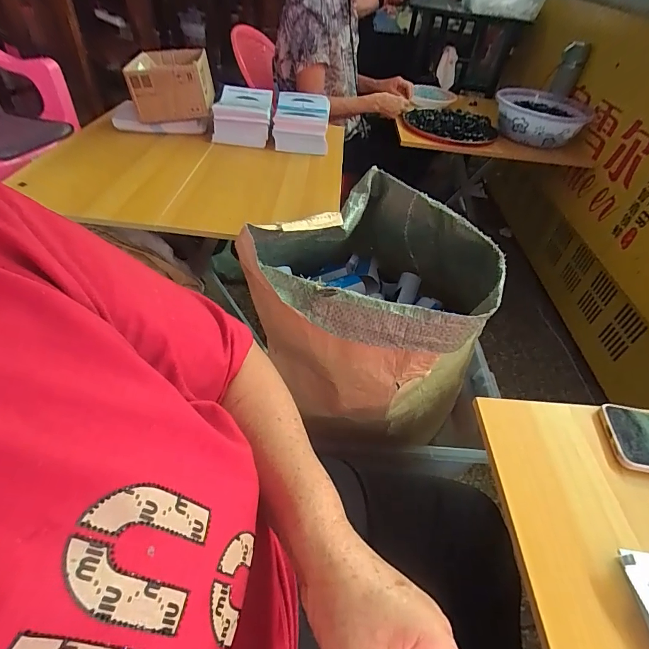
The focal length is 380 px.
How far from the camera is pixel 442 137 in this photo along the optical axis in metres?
1.198

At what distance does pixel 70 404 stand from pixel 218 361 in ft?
0.374

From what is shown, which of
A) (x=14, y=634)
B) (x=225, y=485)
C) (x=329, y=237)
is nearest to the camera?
(x=14, y=634)

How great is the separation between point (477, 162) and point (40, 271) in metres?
1.774

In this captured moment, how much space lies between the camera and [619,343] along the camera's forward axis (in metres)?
1.184

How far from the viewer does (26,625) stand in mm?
129

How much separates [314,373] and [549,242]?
159.7 centimetres

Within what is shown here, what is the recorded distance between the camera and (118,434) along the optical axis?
0.167 metres

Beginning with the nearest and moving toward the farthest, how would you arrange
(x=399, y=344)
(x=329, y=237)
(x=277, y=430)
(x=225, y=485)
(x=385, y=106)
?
1. (x=225, y=485)
2. (x=277, y=430)
3. (x=399, y=344)
4. (x=329, y=237)
5. (x=385, y=106)

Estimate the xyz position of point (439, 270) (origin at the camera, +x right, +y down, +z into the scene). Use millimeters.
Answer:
(200, -94, 671)

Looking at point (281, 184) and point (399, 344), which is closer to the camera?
point (399, 344)

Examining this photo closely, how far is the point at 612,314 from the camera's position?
1.218 meters

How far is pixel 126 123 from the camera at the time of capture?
86.5 centimetres

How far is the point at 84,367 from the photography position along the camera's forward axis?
0.167m

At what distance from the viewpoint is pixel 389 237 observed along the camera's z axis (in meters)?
0.647

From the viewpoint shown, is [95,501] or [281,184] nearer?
[95,501]

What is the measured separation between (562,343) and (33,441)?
154.7cm

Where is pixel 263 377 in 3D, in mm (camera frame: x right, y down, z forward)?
(-48, 42, 304)

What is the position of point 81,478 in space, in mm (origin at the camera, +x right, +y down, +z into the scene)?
(-96, 61, 152)

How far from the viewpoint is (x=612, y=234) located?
45.36 inches

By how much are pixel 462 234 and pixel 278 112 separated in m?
0.664

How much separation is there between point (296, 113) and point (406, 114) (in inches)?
25.33

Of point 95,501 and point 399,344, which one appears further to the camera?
point 399,344
